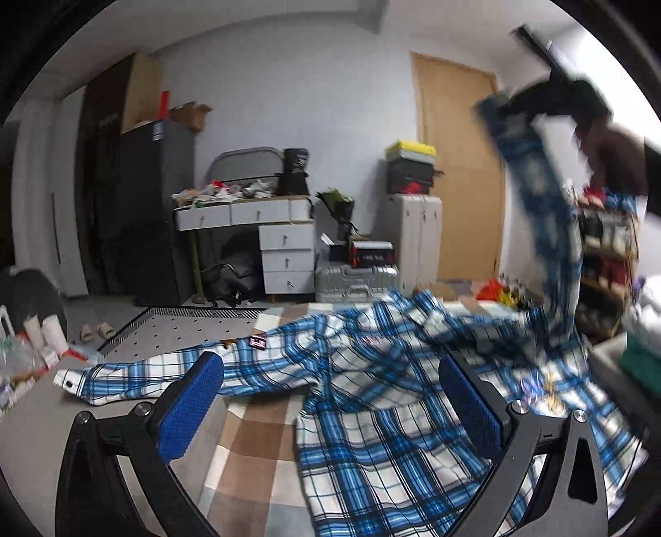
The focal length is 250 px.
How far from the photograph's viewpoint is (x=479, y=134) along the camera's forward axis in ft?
5.649

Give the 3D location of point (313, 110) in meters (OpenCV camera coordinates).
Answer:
(-0.131, -1.331, 1.637)

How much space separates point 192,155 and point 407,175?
63.84 inches

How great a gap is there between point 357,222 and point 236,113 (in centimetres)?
131.8

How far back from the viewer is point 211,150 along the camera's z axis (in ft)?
5.538

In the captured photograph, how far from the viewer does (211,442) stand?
242 mm

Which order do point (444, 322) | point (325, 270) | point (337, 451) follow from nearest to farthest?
point (337, 451)
point (444, 322)
point (325, 270)

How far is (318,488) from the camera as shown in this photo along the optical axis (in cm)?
20.7

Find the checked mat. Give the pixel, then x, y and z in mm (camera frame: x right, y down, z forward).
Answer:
(252, 450), at (-92, 194, 249)

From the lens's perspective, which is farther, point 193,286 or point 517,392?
point 193,286

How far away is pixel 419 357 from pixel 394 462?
21.7 cm

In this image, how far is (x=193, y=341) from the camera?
4.124 feet

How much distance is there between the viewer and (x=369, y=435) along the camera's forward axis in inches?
10.91

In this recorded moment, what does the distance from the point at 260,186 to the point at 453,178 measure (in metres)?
1.528

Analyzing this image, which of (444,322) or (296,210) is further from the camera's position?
(296,210)

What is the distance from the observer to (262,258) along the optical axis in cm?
161.1

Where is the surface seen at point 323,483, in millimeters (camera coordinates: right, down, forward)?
(-8, 207, 212)

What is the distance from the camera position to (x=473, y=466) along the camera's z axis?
212 millimetres
